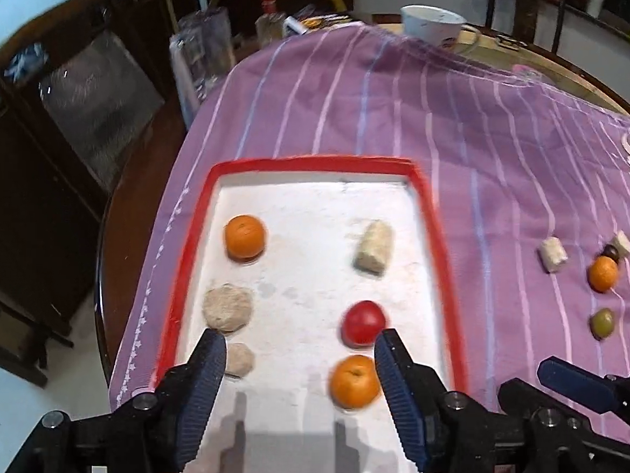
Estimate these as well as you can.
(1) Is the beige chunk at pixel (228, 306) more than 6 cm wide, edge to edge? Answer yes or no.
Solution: No
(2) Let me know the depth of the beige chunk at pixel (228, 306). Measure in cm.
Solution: About 23.1 cm
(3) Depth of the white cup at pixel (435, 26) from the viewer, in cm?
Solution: About 37.9 cm
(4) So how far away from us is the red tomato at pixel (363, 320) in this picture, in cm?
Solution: About 21.7 cm
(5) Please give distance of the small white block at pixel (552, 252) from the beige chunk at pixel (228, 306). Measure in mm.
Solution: About 286 mm
